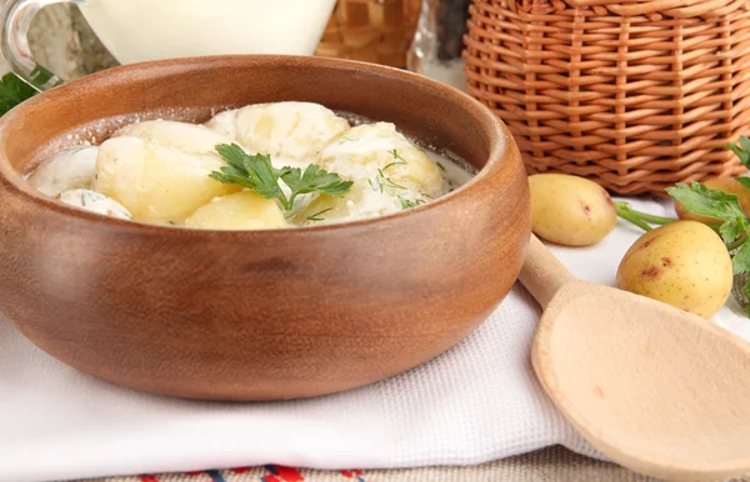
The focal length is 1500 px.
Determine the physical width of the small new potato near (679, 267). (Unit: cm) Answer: Probably around 4.1 centimetres.
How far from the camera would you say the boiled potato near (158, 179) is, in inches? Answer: Its depth is about 20.5 inches.
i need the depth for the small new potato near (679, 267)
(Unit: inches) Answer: 22.1 inches or so.
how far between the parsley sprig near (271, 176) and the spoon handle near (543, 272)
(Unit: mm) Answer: 112 millimetres
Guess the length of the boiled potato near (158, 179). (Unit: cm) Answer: I'd put the boiled potato near (158, 179) at 5.0 centimetres.
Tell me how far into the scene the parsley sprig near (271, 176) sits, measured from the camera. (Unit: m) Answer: About 0.517 metres from the camera.
